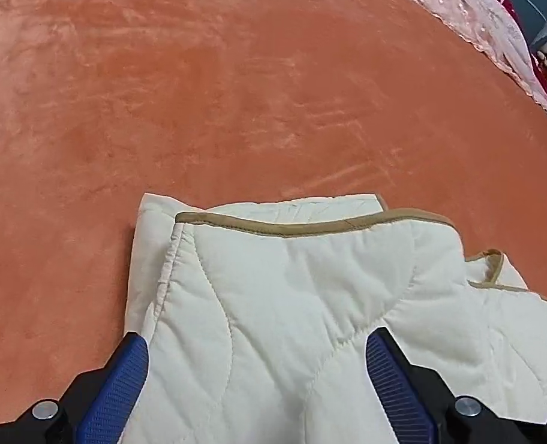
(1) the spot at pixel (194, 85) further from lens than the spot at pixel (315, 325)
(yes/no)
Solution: yes
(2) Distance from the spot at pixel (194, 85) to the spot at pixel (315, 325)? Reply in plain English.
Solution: A straight line from the spot at pixel (315, 325) to the spot at pixel (194, 85) would be 270 mm long.
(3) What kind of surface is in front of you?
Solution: It is a broad, plain surface with faint creases and smudgy marks.
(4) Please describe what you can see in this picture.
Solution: Your two dark gripper fingers are over a white quilted fabric item with brown edging, lying on a reddish-orange surface, with some lacy pale fabric in the top right corner.
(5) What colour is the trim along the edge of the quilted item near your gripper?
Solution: The trim is brown.
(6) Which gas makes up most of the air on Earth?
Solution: Nitrogen
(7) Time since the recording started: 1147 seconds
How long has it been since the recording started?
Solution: It has been 1147 seconds since the recording started.
